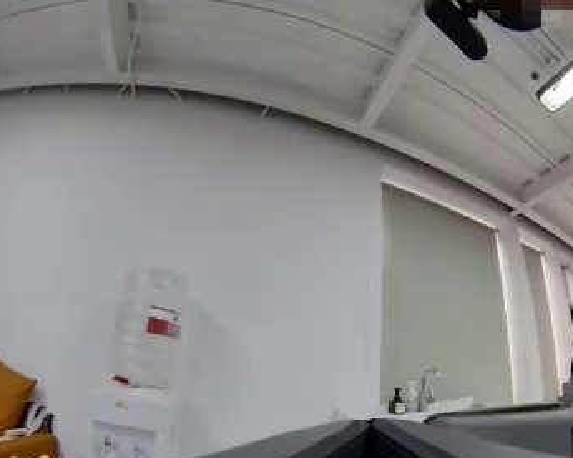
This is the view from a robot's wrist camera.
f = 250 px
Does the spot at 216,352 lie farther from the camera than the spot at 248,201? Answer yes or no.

No.

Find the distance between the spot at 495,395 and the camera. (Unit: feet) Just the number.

3.9

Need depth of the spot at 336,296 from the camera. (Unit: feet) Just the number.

4.5

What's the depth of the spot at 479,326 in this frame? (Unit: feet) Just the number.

4.9

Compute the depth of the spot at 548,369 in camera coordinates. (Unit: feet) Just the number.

4.5

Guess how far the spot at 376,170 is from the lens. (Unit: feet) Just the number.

6.4

